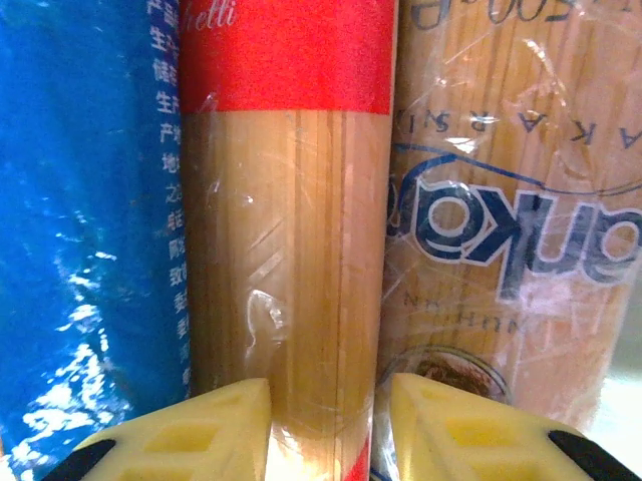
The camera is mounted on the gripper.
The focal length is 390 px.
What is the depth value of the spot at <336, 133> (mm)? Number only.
77
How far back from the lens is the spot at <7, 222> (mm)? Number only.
64
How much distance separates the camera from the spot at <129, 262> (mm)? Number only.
73
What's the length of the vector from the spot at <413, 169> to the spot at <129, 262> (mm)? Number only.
64
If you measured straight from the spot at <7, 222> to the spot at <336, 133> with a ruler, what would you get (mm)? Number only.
59
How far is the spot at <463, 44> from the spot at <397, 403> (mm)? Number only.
78
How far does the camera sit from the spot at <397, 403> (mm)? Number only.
84
